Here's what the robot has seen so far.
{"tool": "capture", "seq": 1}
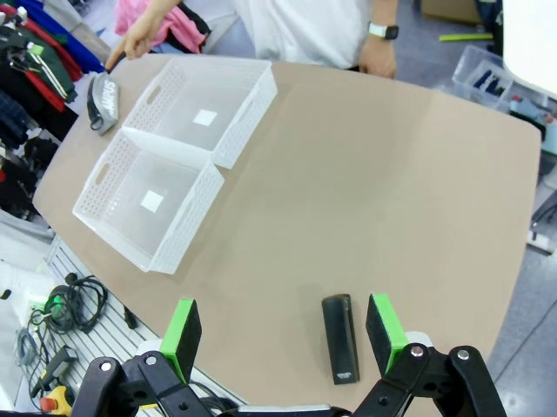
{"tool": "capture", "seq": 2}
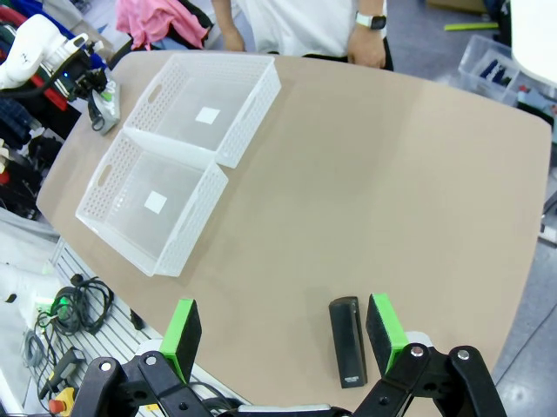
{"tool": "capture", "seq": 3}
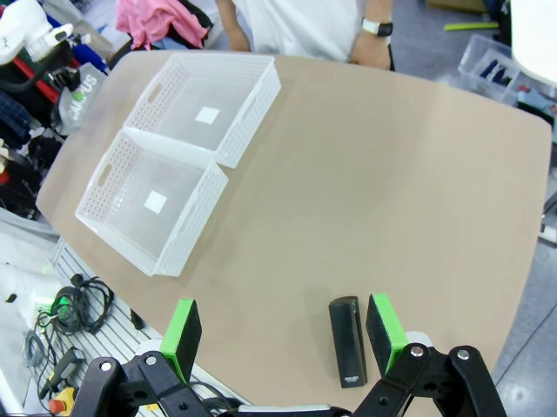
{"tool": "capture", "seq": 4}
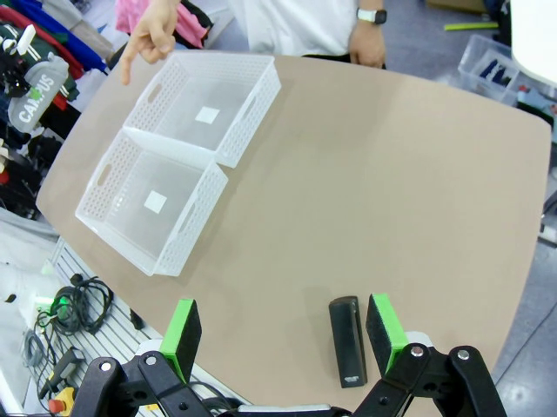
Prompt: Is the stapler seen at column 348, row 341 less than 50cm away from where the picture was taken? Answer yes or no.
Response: Yes.

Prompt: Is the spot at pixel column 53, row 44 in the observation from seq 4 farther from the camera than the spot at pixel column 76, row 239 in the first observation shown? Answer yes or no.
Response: Yes.

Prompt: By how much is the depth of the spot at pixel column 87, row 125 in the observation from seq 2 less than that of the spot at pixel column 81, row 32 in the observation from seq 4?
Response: 153.1cm.

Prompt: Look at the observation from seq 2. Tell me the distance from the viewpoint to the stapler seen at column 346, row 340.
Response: 35.6cm.

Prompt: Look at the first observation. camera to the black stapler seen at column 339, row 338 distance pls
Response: 36.4cm.

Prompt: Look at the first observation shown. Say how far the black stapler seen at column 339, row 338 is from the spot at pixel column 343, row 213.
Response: 18.6cm.

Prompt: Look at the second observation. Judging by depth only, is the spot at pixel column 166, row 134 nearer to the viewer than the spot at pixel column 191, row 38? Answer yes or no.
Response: Yes.

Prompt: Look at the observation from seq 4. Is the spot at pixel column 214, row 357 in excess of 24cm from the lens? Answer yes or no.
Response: Yes.

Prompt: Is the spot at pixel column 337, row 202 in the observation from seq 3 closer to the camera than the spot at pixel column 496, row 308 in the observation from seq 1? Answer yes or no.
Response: No.

